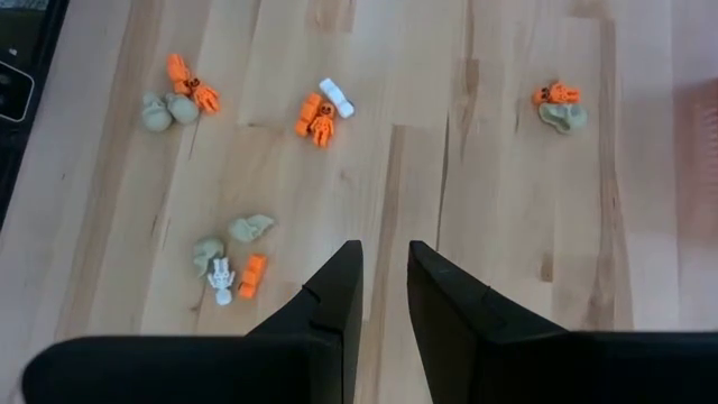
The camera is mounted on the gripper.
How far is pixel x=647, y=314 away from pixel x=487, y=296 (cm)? 26.9 cm.
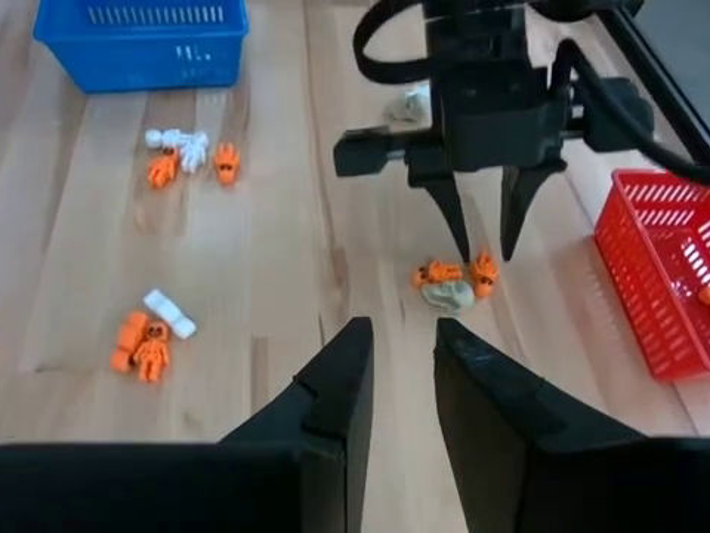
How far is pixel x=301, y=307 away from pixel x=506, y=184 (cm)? 15.5 cm.
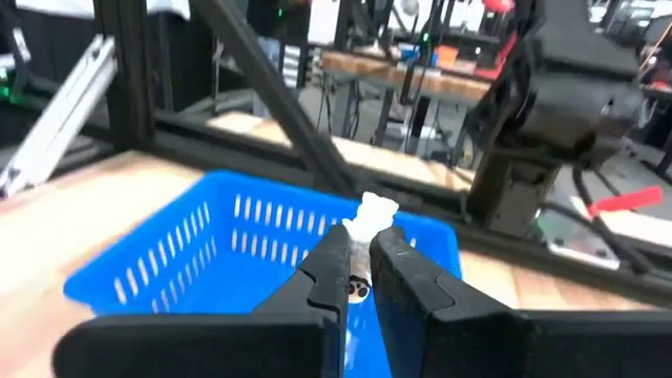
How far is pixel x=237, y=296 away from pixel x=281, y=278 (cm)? 2.9 cm.
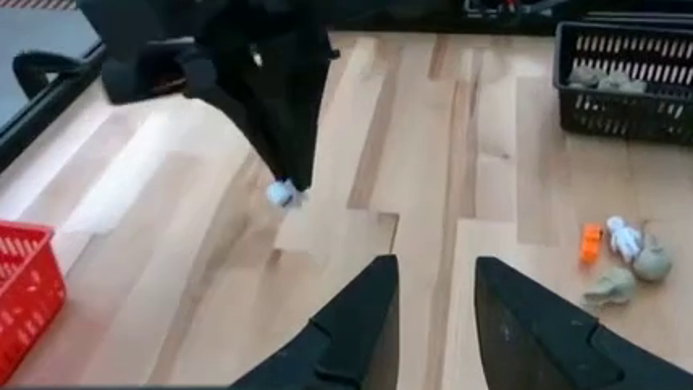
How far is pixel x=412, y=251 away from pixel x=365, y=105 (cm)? 18.2 cm.
